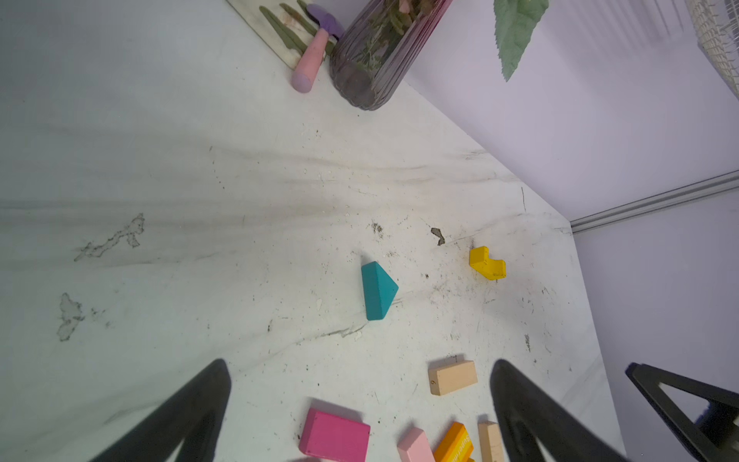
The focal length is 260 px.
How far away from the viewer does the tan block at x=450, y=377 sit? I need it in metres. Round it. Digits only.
0.32
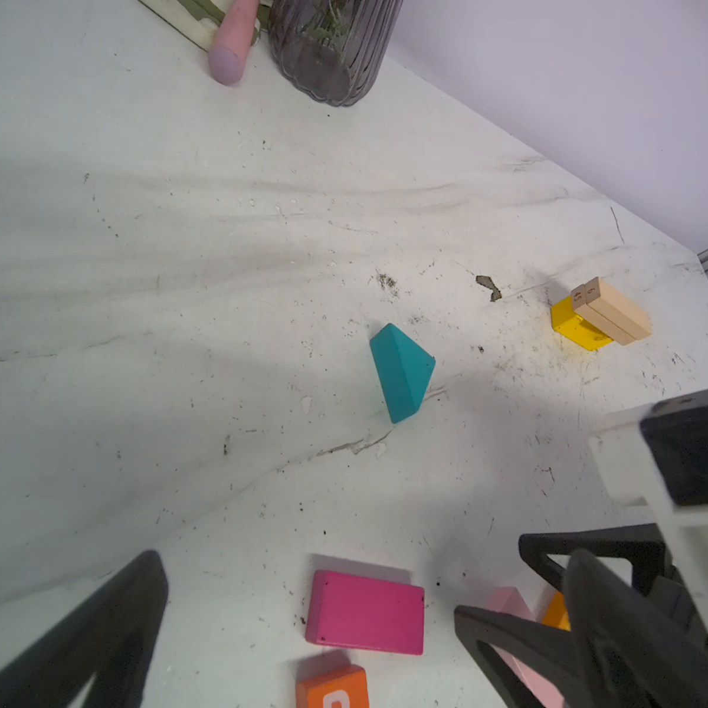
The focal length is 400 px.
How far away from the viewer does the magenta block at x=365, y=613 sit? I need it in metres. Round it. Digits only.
0.20
